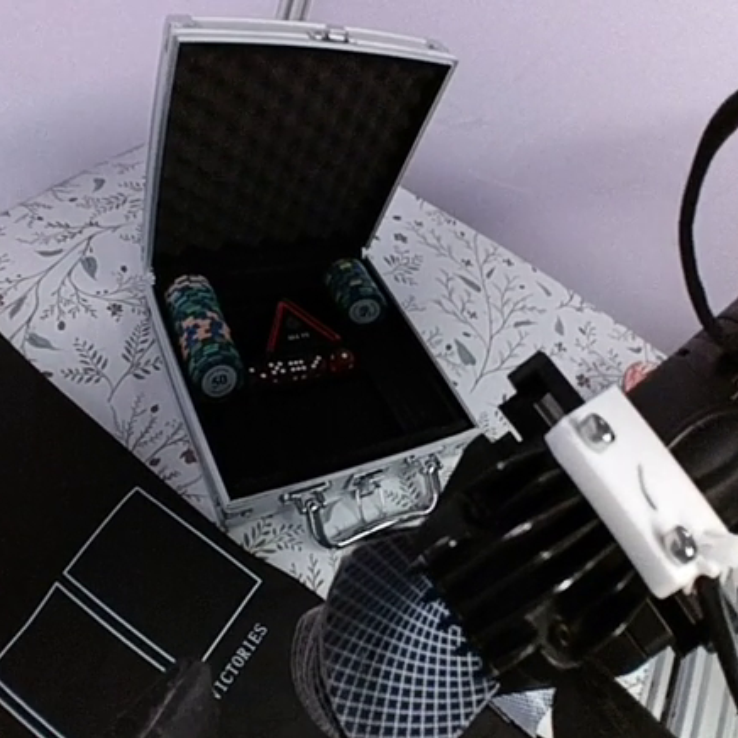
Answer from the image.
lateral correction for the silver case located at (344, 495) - Left by 2.8cm.
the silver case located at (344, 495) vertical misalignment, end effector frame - Down by 14.5cm.
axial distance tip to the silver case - 26.9cm.
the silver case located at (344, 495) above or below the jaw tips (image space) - Above.
